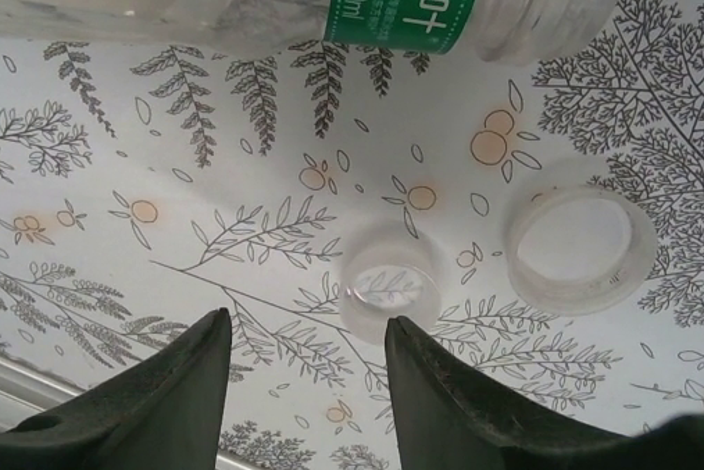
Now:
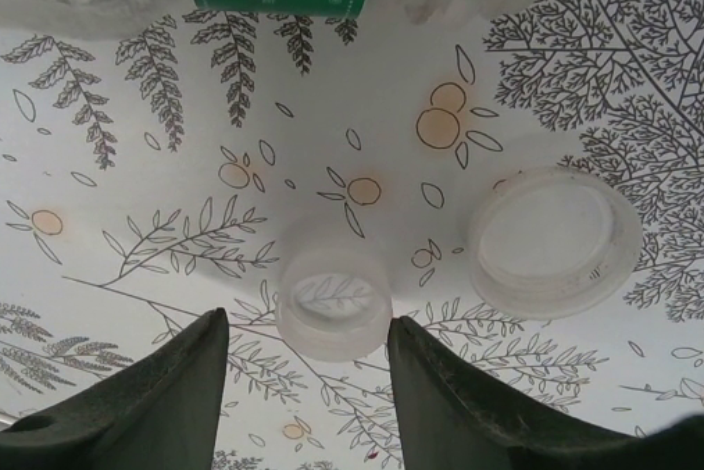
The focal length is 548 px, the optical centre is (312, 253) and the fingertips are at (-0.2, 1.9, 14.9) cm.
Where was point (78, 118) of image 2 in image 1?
[186, 124]
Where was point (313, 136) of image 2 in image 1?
[383, 149]
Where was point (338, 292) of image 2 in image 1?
[390, 285]
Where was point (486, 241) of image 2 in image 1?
[523, 246]
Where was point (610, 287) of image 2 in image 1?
[626, 292]
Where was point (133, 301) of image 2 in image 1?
[209, 285]
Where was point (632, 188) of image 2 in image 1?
[649, 206]
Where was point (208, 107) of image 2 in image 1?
[298, 120]
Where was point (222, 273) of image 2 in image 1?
[291, 264]
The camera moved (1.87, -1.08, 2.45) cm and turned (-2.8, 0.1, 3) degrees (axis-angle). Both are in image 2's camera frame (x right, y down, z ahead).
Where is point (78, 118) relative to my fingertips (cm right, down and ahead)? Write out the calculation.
In image 1: (186, 124)
Lens distortion: small
With the camera's turn undone = (186, 124) rotated by (2.8, -0.1, -3) degrees = (176, 102)
Shift in x = 176 - 78 = 98 px
Pixels from centre = 176 - 312 = -136 px
Depth = (focal length * move right - pixels from centre * move ahead) / shift = (548 * 1.87 - (-136) * 2.45) / 98 = (1024.76 - (-333.2)) / 98 = 1357.96 / 98 = 13.9 cm
Right of the camera = (x - centre x) * depth / focal length = (78 - 312) * 13.9 / 548 = -5.9 cm
Down from the camera = (y - centre y) * depth / focal length = (118 - 253) * 13.9 / 548 = -3.4 cm
Offset = (right, down, depth) - fingertips = (-5.9, -3.4, 13.9) - (-0.2, 1.9, 14.9) = (-5.7, -5.3, -1.0) cm
Would closing now pinch that exact spot? no
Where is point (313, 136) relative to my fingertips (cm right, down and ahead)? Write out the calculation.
In image 1: (383, 149)
Lens distortion: small
With the camera's turn undone = (383, 149) rotated by (2.8, -0.1, -3) degrees = (376, 117)
Shift in x = 376 - 313 = 63 px
Pixels from centre = 376 - 312 = 64 px
Depth = (focal length * move right - pixels from centre * move ahead) / shift = (548 * 1.87 - 64 * 2.45) / 63 = (1024.76 - 156.8) / 63 = 867.96 / 63 = 13.8 cm
Right of the camera = (x - centre x) * depth / focal length = (313 - 312) * 13.8 / 548 = 0.0 cm
Down from the camera = (y - centre y) * depth / focal length = (136 - 253) * 13.8 / 548 = -2.9 cm
Offset = (right, down, depth) - fingertips = (0.0, -2.9, 13.8) - (-0.2, 1.9, 14.9) = (0.2, -4.8, -1.1) cm
Would closing now pinch that exact spot? no
